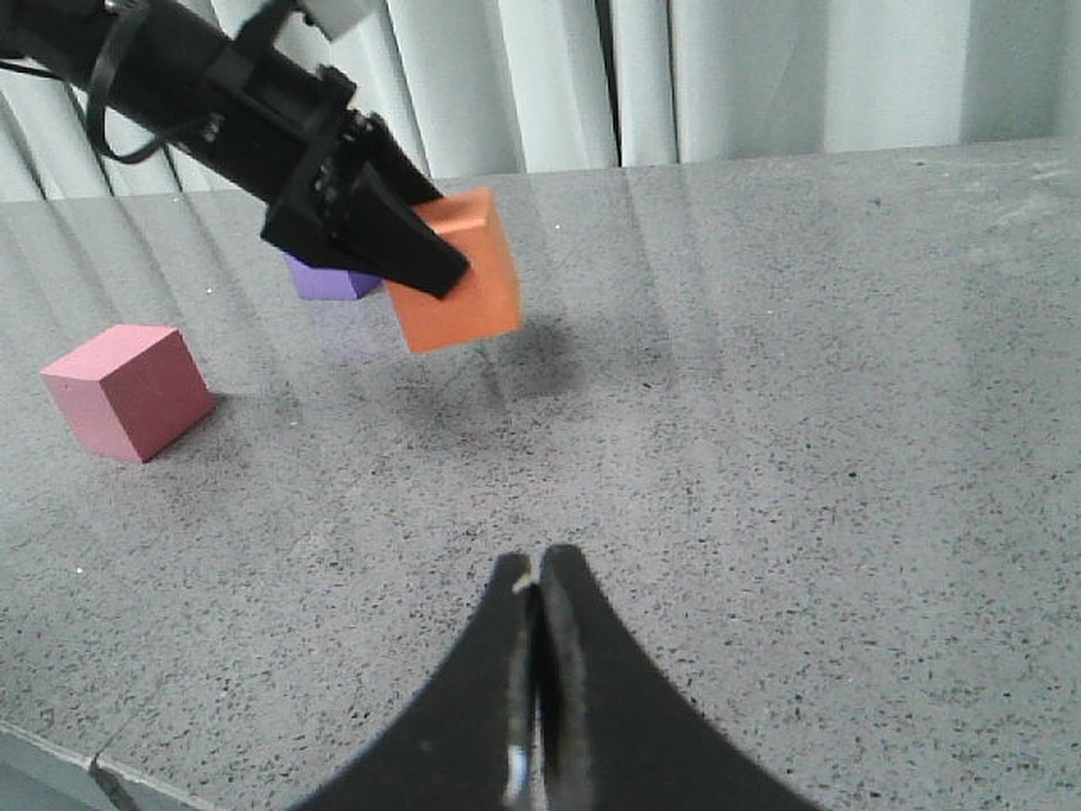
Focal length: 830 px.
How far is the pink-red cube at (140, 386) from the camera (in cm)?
49.6
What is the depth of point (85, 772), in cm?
31.9
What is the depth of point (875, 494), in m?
0.34
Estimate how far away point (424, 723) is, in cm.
7.3
